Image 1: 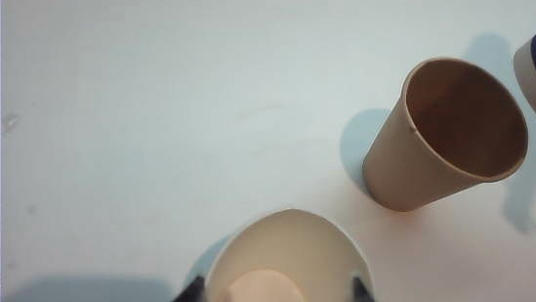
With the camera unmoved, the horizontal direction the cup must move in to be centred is left.
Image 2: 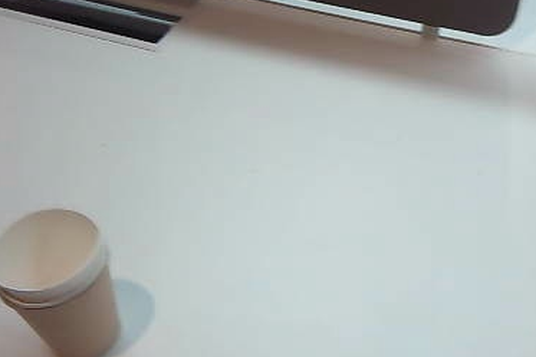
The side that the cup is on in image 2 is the left.
